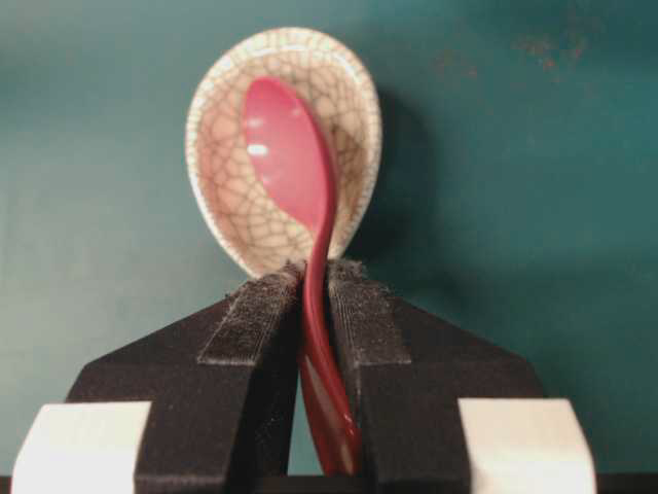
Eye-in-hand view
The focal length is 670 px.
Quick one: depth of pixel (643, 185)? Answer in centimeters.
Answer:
approximately 20.8 cm
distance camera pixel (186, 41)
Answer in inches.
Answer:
approximately 10.5 in
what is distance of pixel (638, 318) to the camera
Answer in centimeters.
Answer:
approximately 19.5 cm
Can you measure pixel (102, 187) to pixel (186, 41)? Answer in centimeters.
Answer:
approximately 6.8 cm
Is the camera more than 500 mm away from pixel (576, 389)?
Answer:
nope
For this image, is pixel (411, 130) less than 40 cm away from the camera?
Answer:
yep
